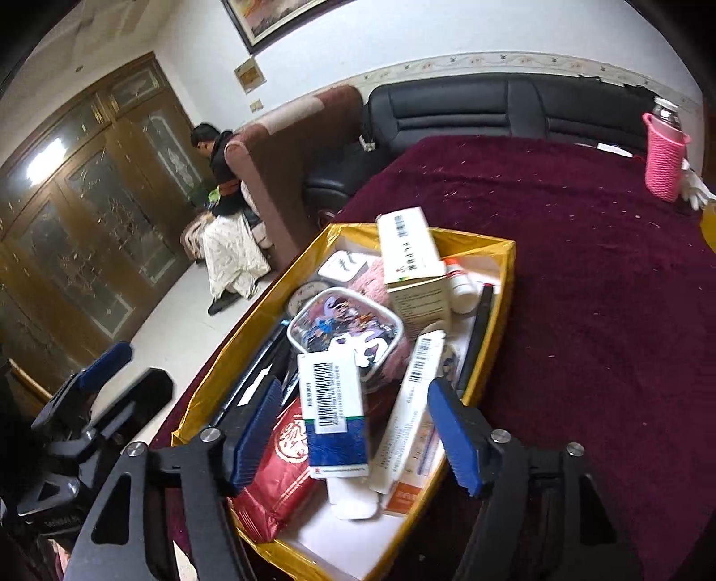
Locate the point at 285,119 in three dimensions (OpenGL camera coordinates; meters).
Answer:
(-0.330, 0.921, -1.073)

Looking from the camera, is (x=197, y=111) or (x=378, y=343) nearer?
(x=378, y=343)

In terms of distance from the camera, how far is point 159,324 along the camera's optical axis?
2057mm

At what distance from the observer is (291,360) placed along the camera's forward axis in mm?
254

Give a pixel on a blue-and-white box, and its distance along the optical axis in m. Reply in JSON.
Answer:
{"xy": [334, 411], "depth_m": 0.144}

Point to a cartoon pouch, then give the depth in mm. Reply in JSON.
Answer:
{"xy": [345, 326], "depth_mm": 213}

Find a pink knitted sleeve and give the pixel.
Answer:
(665, 152)

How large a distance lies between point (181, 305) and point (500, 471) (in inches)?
100.18

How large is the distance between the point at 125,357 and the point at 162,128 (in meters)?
3.161

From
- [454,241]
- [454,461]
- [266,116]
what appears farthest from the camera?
[266,116]

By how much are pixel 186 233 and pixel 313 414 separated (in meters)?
2.626

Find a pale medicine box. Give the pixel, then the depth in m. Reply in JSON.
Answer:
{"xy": [412, 259], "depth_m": 0.196}

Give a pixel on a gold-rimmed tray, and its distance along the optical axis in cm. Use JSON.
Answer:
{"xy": [233, 349], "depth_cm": 25.9}

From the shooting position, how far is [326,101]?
1.212 m

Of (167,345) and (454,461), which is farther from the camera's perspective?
(167,345)

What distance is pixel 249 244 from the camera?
1.523 meters

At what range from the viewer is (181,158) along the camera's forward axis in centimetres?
219.7

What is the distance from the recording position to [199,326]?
1743 millimetres

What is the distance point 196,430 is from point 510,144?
2.334 ft

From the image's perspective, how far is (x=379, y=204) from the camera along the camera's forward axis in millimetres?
411

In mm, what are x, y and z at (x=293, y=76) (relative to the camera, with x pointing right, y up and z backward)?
(-444, 1720, -1456)

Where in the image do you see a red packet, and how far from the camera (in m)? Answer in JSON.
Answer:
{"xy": [278, 474], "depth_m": 0.168}

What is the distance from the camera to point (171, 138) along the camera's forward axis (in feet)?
6.573
